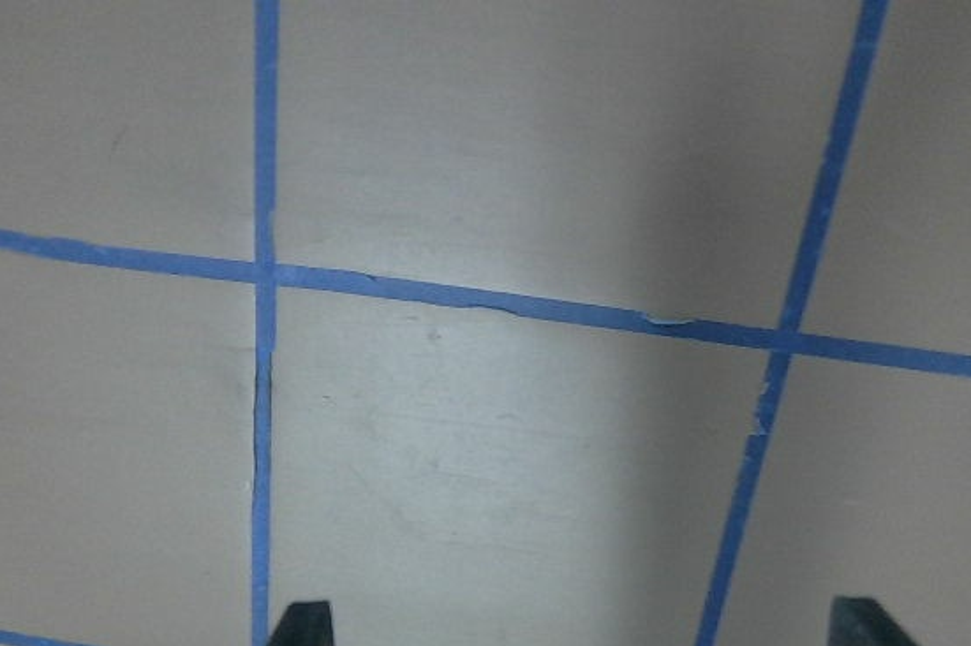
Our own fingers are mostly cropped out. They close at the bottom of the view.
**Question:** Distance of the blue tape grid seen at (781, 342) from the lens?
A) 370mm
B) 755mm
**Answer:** A) 370mm

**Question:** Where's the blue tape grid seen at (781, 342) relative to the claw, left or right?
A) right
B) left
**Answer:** A) right

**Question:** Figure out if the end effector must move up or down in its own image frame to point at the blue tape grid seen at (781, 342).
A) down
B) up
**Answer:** B) up

